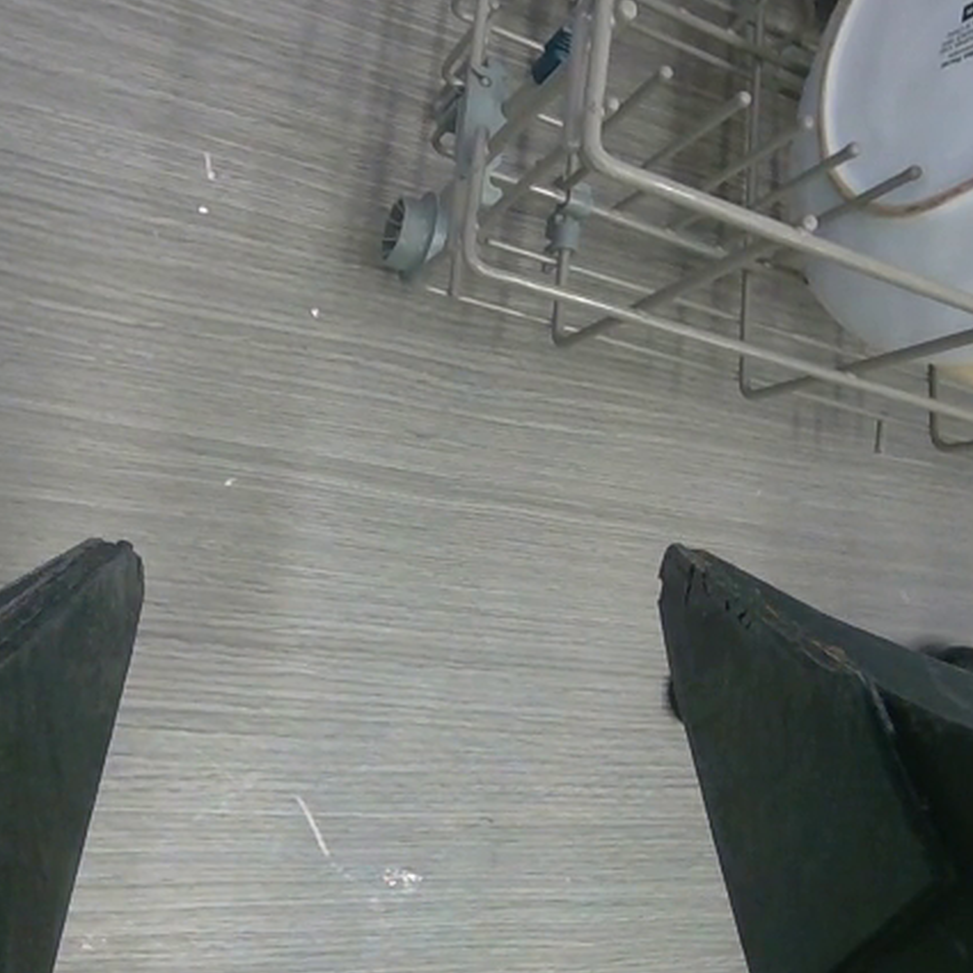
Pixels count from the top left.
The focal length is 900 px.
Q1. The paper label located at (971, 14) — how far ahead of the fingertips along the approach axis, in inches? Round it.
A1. 8 in from the fingertips.

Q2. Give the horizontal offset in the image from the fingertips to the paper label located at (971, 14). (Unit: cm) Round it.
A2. For the paper label located at (971, 14): 19 cm to the right.

